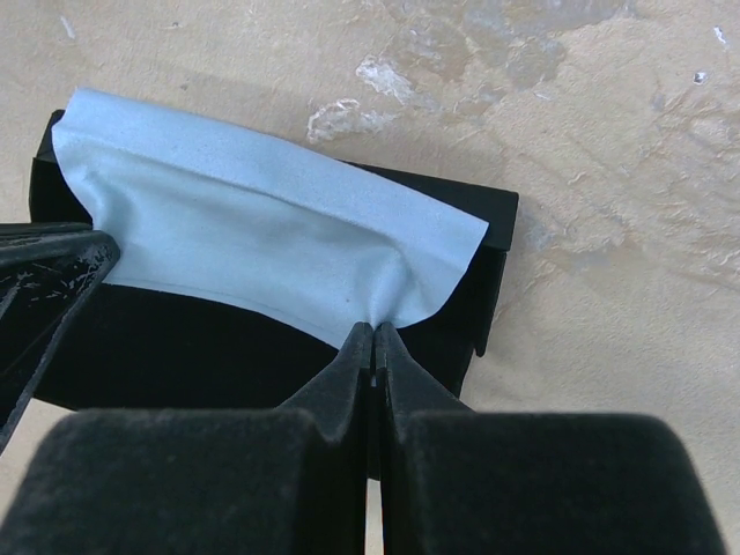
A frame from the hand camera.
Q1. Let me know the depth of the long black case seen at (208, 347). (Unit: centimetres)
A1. roughly 16.0 cm

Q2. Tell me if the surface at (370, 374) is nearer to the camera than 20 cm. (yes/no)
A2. yes

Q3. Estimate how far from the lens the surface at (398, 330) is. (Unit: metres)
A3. roughly 0.151 m

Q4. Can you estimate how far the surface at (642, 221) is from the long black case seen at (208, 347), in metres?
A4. roughly 0.158 m

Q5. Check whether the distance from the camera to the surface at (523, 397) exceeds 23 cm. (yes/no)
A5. no

